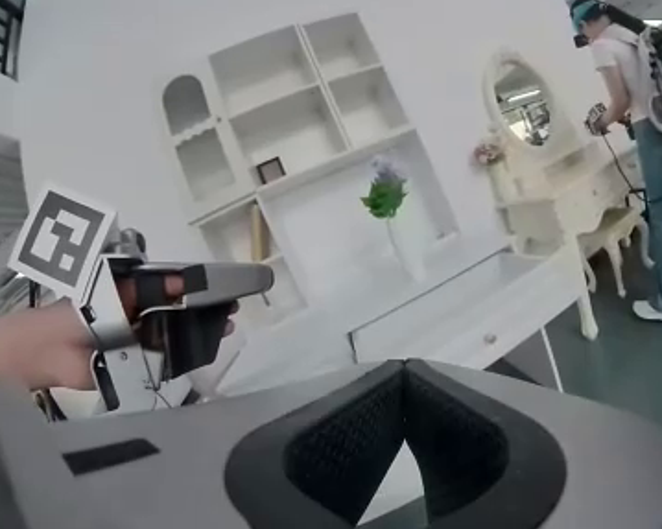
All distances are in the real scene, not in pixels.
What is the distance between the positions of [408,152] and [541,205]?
683 millimetres

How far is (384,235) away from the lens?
4.346 feet

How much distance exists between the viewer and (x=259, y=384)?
753mm

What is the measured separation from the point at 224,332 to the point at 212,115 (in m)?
1.053

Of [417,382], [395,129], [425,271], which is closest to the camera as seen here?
[417,382]

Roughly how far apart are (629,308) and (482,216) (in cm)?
95.0

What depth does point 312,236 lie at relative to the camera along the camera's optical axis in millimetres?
1330

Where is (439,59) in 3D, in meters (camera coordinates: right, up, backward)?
(0.540, 1.126, -1.196)

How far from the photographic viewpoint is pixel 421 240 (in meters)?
1.325

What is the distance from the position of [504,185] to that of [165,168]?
166.2 cm

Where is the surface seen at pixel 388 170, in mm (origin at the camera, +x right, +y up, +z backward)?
(162, 279, -788)

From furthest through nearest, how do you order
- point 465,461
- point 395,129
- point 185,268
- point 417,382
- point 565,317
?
point 565,317 → point 395,129 → point 185,268 → point 417,382 → point 465,461

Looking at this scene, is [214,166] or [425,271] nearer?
[425,271]

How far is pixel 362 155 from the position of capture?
117.9cm

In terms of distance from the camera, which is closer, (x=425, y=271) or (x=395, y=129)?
(x=425, y=271)

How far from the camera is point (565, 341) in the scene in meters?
1.073

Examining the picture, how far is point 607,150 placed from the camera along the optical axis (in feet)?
3.629

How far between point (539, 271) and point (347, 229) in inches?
35.86

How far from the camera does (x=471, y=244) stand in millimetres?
911

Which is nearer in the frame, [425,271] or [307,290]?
[425,271]

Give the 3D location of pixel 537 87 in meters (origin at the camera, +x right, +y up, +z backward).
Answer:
(1.263, 1.127, -1.218)

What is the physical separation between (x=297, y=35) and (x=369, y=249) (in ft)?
3.337

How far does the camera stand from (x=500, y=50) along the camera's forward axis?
1147 millimetres
